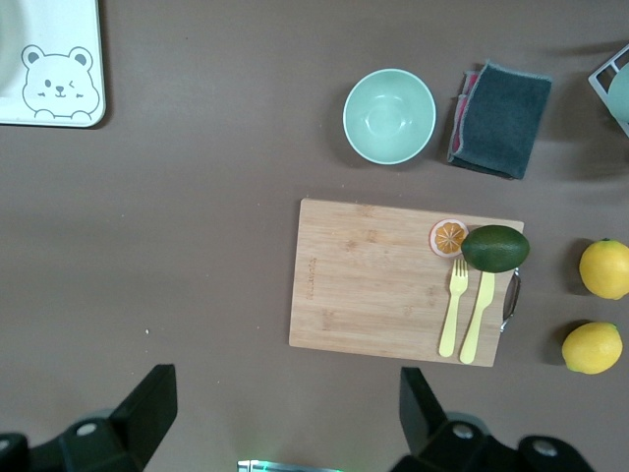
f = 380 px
In the gripper's camera frame, the direction toward the orange slice is up.
The forward distance from the fingertips along the gripper's axis to the cutting board at column 371, row 295 is 41.5 cm.
Relative to the jaws, the side-to-side position of the cutting board at column 371, row 295 is 9.9 cm to the right.
The orange slice lies ahead of the gripper tips, along the gripper axis, by 39.4 cm.
To line the gripper up with the orange slice, it needs to move 20.7 cm to the right.
